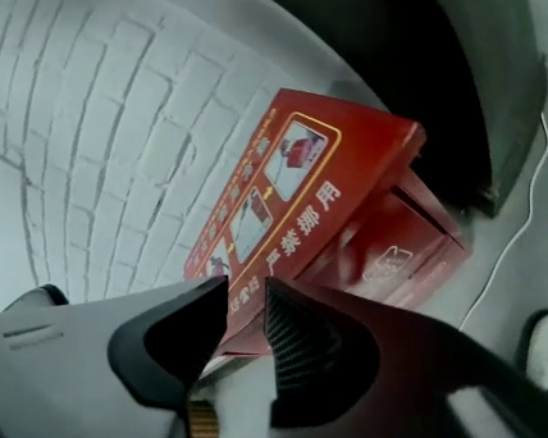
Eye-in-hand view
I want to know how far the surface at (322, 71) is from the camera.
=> 249 millimetres.
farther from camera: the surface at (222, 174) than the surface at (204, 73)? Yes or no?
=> Yes.
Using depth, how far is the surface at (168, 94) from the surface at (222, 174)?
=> 161 millimetres.
